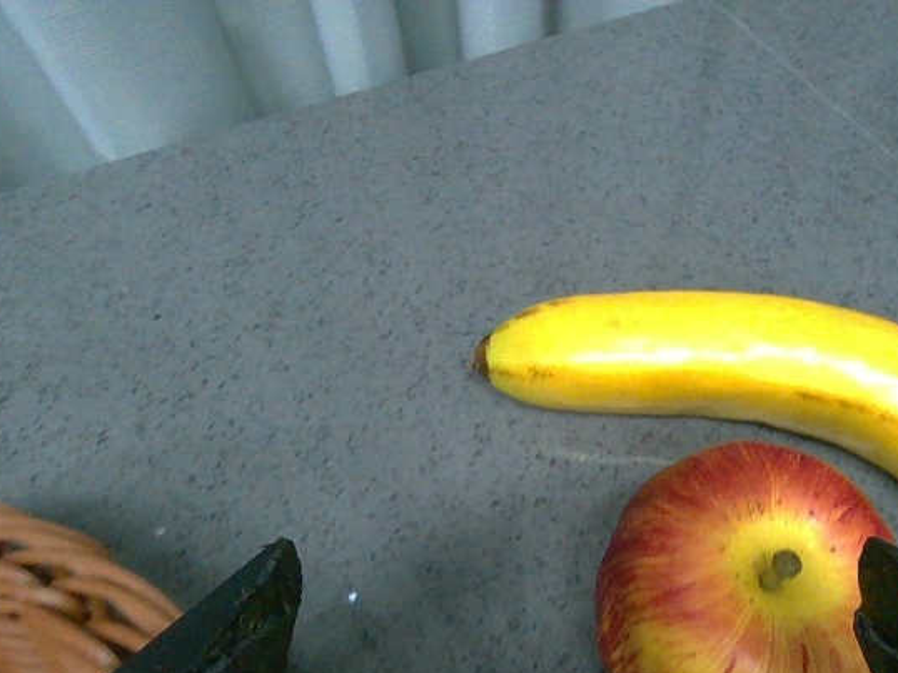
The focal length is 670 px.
In which lateral direction, left or right, does the red apple sit relative to the gripper? Answer in JSON. -> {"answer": "right"}
How much should the hand move up or down, in its own frame, to line up with the red apple in cm? Answer in JSON. Positive means up. -> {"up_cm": -3.1}
how far in front of the tool tip is the red apple, along the approach
Use cm. Answer in JSON. -> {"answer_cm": 1.8}
